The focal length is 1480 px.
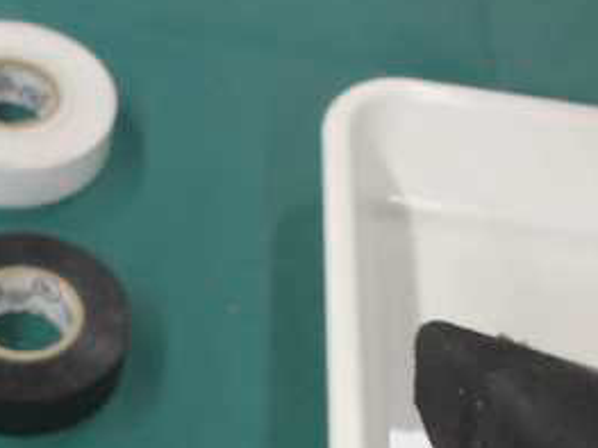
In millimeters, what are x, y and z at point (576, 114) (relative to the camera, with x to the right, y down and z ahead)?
(94, -37, 512)

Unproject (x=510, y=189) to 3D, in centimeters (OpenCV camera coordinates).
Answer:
(7.4, -1.2, 52.4)

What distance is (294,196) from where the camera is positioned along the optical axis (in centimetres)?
51.4

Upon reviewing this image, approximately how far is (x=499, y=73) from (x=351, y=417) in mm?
222

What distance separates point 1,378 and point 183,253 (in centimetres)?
9.2

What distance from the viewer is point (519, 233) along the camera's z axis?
1.724ft

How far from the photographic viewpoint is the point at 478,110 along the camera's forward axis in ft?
1.657

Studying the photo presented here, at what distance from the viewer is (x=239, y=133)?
0.530 metres

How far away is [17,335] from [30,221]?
0.050 metres

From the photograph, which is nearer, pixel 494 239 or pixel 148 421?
pixel 148 421

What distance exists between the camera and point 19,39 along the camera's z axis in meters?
0.511

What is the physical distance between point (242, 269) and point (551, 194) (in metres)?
0.117

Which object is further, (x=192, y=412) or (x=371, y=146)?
(x=371, y=146)

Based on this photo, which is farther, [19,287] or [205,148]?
[205,148]

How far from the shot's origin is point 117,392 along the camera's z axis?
0.438 m

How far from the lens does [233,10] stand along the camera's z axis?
57.8cm

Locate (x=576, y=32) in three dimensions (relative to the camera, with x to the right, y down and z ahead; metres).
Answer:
(0.113, -0.078, 0.617)

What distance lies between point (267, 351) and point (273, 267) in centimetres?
3.6

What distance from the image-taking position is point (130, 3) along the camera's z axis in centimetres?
56.7

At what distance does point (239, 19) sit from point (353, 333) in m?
0.188

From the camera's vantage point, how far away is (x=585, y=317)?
0.504 m
